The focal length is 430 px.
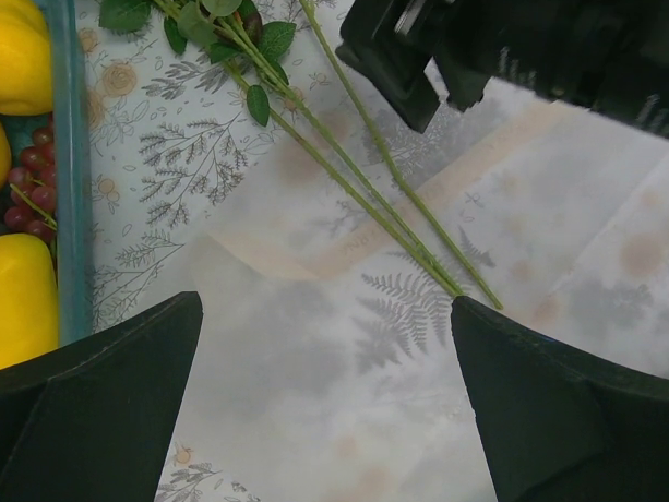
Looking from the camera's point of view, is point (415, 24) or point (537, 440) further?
point (415, 24)

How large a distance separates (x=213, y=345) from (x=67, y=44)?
240 mm

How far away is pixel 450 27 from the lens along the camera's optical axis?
0.168 meters

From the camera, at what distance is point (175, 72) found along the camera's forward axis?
1.148 feet

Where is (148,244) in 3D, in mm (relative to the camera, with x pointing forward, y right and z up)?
(353, -154, 5)

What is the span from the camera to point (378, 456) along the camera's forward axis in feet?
1.240

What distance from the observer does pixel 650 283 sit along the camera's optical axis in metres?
0.397

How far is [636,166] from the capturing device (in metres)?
0.392

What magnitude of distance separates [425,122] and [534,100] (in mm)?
195

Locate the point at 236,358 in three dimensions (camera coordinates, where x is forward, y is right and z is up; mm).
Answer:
(362, -84, -91)

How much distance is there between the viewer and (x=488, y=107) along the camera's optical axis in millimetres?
376

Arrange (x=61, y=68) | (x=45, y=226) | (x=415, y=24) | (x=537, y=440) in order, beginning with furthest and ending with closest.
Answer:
1. (x=45, y=226)
2. (x=61, y=68)
3. (x=415, y=24)
4. (x=537, y=440)

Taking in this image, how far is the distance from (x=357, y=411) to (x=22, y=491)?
13.08 inches

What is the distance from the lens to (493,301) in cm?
38.1

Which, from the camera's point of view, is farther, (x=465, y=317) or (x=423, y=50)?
(x=423, y=50)

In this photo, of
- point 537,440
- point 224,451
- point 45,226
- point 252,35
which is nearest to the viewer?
point 537,440

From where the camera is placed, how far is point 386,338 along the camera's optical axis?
375 millimetres

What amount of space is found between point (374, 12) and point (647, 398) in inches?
6.03

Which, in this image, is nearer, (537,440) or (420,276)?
(537,440)

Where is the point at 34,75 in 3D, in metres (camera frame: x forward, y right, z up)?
(0.275, -0.197, 0.115)

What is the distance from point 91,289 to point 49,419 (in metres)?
0.320

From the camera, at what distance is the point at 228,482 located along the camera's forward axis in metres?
0.367
